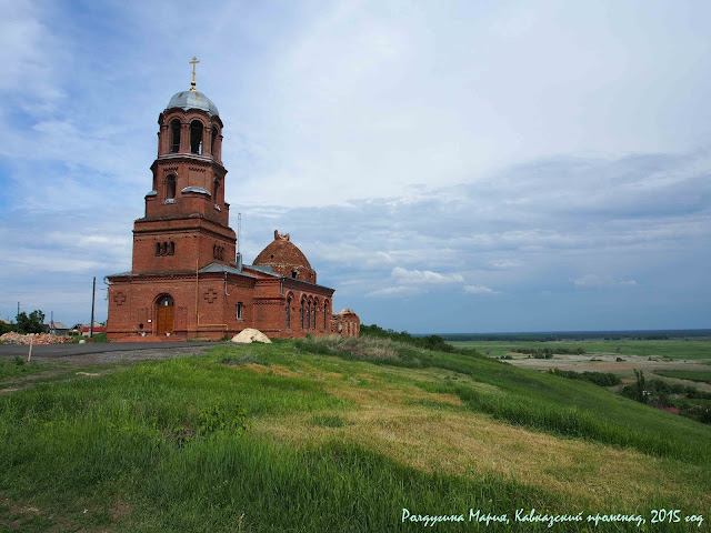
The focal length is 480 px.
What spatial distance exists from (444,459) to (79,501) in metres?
3.98

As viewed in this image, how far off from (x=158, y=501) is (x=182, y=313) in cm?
2565

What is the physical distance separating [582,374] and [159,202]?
38.6 m

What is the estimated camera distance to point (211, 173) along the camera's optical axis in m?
31.9

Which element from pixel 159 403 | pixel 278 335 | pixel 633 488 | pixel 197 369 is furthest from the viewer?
pixel 278 335

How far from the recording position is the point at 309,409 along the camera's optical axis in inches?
360

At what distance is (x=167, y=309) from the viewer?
29.4 metres

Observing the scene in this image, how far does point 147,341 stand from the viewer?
27953mm

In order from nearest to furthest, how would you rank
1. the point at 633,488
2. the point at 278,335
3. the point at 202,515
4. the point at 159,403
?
the point at 202,515, the point at 633,488, the point at 159,403, the point at 278,335

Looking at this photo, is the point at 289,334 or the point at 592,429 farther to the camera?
the point at 289,334

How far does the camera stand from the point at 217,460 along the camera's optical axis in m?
5.27

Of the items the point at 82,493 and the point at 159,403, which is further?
the point at 159,403

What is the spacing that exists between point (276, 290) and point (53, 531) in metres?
28.6

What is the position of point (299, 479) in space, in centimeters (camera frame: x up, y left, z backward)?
(-215, 57, -481)

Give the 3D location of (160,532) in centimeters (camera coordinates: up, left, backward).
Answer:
(-226, 166, -405)

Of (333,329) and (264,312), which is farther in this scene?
(333,329)

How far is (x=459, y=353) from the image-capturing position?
41656 millimetres

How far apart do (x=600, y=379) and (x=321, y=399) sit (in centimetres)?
3900

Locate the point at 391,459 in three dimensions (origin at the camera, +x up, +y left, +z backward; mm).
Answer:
(-2272, -426, -5617)

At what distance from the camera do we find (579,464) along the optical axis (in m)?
6.15

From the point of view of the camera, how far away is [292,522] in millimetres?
4230

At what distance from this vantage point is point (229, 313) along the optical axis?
2958cm

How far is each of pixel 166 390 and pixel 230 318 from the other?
20504 mm
